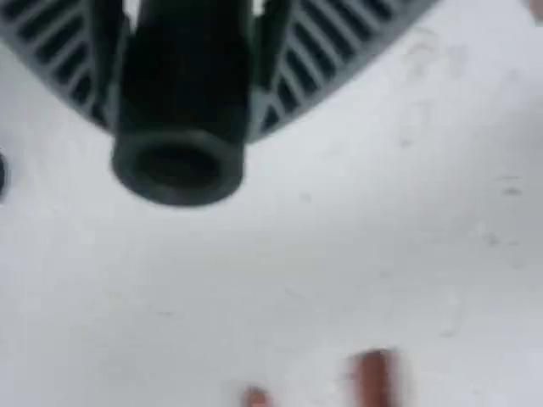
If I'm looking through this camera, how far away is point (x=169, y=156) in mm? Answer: 85 mm.
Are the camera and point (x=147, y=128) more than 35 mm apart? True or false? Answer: True.
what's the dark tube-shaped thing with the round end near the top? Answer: It looks like a cylindrical part of the gripper or something it's holding, but I can't tell which.
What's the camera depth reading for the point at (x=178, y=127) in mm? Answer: 73 mm.
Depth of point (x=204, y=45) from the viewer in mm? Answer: 78 mm.
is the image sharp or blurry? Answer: It's blurry, especially toward the bottom edge.
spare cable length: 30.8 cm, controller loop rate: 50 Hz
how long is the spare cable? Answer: The spare cable is 30.8 cm long.
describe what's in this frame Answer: A dark gripper with ribbed fingers and a cylindrical part hangs over a scuffed white surface, with blurry reddish-brown objects at the bottom edge.
